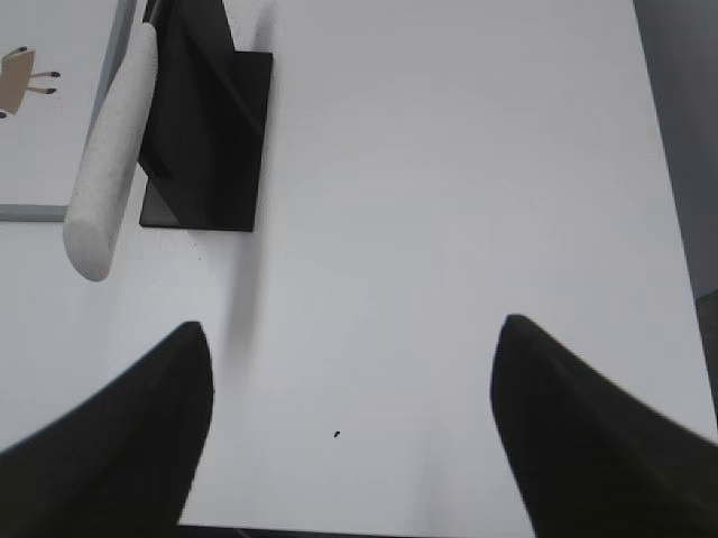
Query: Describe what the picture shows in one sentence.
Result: A black stand and a pale, rounded, rod-like object are at the upper left of a mostly empty white surface, with two dark gripper fingers at the bottom.
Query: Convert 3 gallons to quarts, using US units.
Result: 3 US gallons is 12 US quarts.
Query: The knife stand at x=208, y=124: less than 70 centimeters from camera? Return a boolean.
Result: True
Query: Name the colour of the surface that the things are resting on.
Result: White
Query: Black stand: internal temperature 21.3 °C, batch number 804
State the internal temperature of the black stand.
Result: 21.3 °C
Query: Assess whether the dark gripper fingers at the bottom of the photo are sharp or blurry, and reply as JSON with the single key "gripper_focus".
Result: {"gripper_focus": "blurry"}
